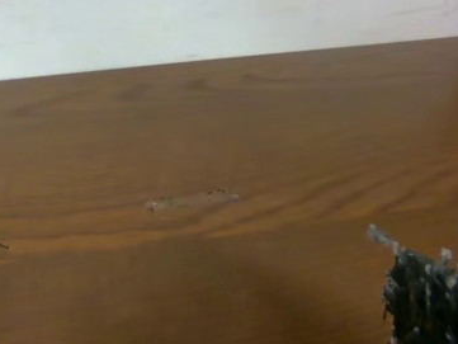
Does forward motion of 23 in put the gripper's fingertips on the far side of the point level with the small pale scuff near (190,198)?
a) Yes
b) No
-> a)
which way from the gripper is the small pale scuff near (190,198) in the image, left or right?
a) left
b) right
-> b)
